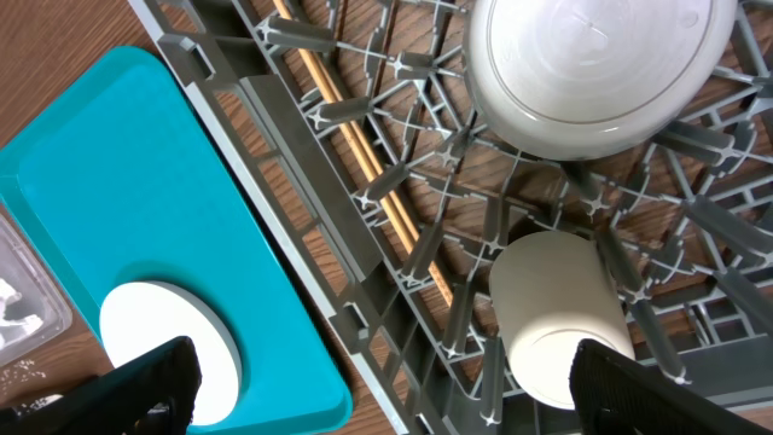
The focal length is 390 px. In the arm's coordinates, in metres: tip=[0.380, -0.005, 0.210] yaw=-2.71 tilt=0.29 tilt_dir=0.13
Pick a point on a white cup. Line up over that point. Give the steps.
White cup: pixel (557, 303)
Spot straight below the gripper: (464, 171)
Error right in the picture ≈ 0.057 m
Error up in the picture ≈ -0.037 m
Picture right, in the arm's axes = (cos(yaw), sin(yaw)) = (cos(-2.71), sin(-2.71)) = (-0.908, -0.418)
Picture up, in the arm's axes = (-sin(yaw), cos(yaw)) = (0.418, -0.908)
Move = error right × picture right + error up × picture up = 0.057 × (-0.908, -0.418) + (-0.037) × (0.418, -0.908) = (-0.067, 0.010) m
Goal = tip + move = (0.380, -0.005) + (-0.067, 0.010) = (0.313, 0.005) m
Distance to move = √((-0.067)² + 0.010²) = 0.068 m
Lined up before the move (within 0.02 m)? 0.068 ≥ 0.02, so no
